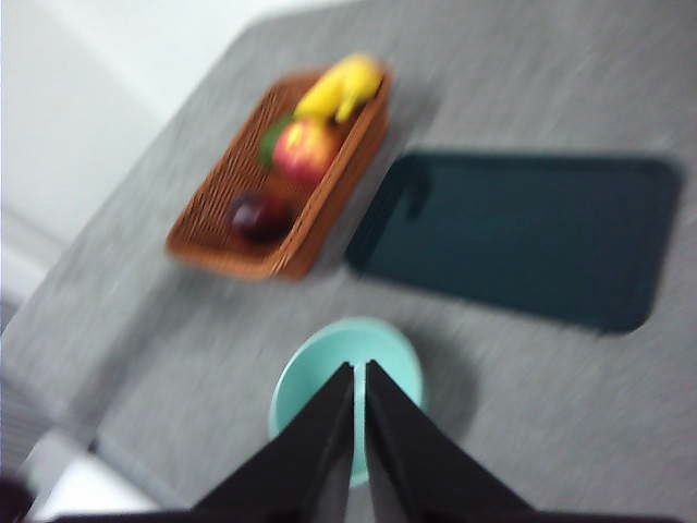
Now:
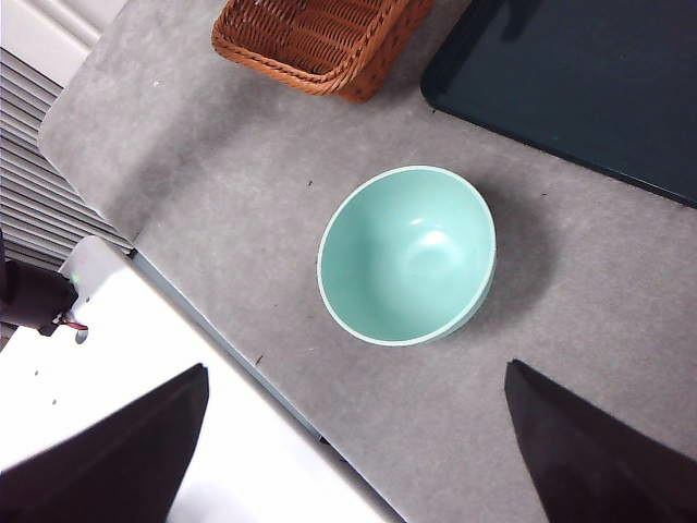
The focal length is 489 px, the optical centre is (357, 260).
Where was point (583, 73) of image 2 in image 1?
[467, 234]
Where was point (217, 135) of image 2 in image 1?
[173, 323]
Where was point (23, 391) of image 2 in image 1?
out of view
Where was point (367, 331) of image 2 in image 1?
hidden
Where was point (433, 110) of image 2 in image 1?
[360, 277]
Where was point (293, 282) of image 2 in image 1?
[251, 449]
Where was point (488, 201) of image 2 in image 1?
[414, 343]
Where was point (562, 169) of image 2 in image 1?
[469, 307]
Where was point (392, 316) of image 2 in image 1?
hidden
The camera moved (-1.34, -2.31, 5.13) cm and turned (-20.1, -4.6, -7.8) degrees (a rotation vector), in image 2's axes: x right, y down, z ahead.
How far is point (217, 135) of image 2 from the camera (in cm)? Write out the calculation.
In image 1: (173, 323)
Lens distortion: small
Corrected for the turn = (173, 323) rotated by (20.1, 4.6, 7.8) degrees = (218, 127)
Disparity in y = 127 - 135 = -8 px, too small to triangulate
Estimated depth ≈ 51.6 cm
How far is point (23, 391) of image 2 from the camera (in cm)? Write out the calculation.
In image 1: out of view, so can't triangulate
Estimated depth ≈ 52.2 cm
